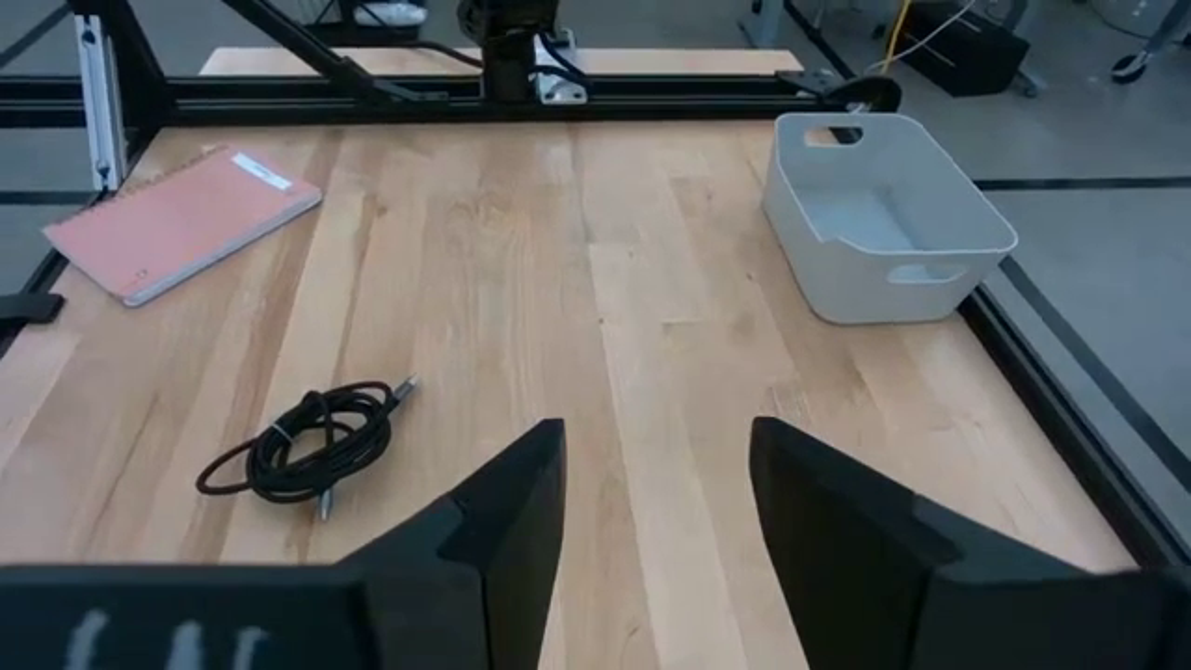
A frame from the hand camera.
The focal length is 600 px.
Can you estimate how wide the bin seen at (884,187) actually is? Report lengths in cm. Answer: roughly 21.6 cm
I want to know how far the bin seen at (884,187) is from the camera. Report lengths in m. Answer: 0.564 m.
